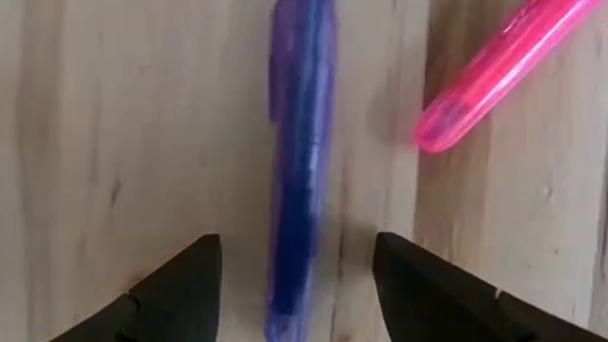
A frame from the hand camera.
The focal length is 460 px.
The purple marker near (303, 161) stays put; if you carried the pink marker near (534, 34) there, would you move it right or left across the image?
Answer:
left
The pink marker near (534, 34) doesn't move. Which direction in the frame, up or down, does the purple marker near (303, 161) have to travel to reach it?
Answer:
up
